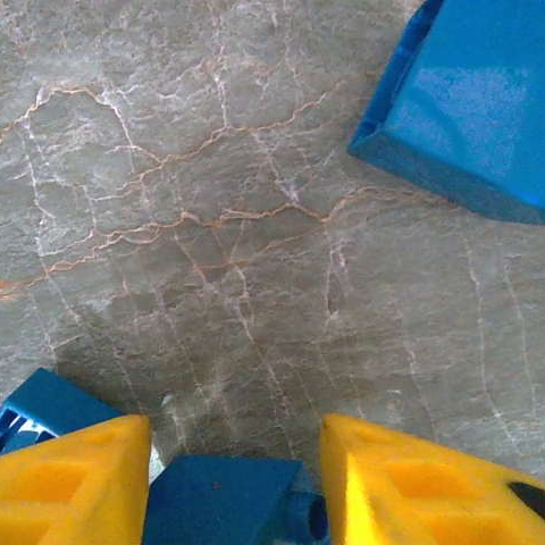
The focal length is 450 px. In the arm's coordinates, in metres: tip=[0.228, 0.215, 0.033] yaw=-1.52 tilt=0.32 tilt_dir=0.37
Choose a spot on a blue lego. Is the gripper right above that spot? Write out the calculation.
Blue lego: pixel (231, 500)
Going straight down, the gripper lands at: (244, 395)
Error right in the picture: about -0.001 m
Error up in the picture: about -0.013 m
Picture right, in the arm's axes = (cos(yaw), sin(yaw)) = (cos(-1.52), sin(-1.52)) = (0.051, -0.999)
Picture up, in the arm's axes = (-sin(yaw), cos(yaw)) = (0.999, 0.051)
Move = error right * picture right + error up * picture up = -0.001 * (0.051, -0.999) + (-0.013) * (0.999, 0.051) = (-0.013, 0.000) m
New position = tip + move = (0.228, 0.215) + (-0.013, 0.000) = (0.215, 0.215) m
Distance to move = sqrt((-0.013)^2 + 0.000^2) = 0.013 m
Lined up (within 0.02 m)? 0.013 < 0.02, so yes
